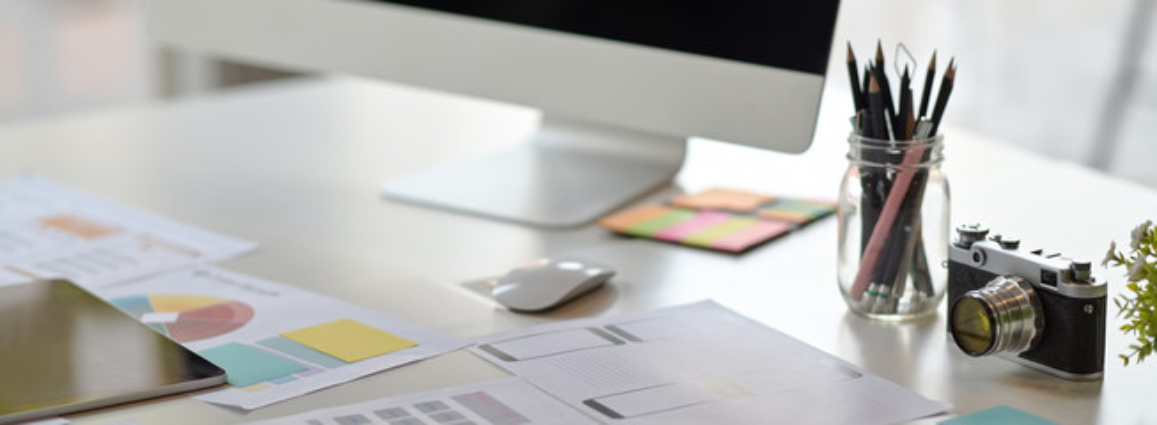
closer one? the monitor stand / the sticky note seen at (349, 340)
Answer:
the sticky note
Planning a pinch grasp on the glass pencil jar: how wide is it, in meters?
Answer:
approximately 0.07 metres
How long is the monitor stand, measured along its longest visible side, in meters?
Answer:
approximately 0.26 metres
